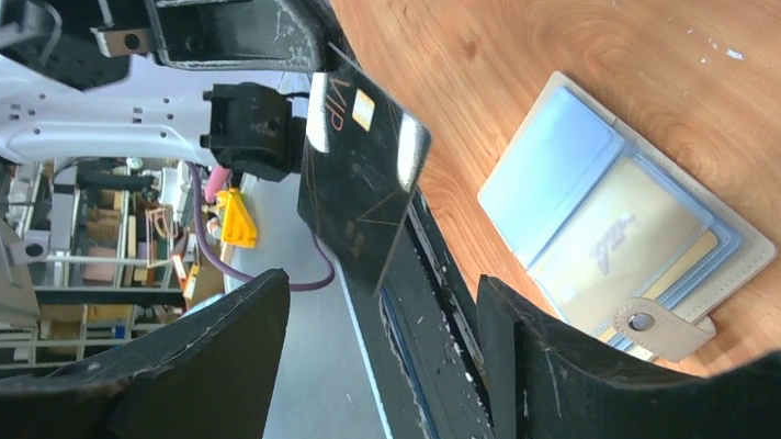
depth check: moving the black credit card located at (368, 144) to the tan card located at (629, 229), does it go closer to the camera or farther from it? Farther.
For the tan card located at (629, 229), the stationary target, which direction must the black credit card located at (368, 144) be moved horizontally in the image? Right.
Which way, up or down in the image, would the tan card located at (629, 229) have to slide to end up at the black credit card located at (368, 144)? Up.
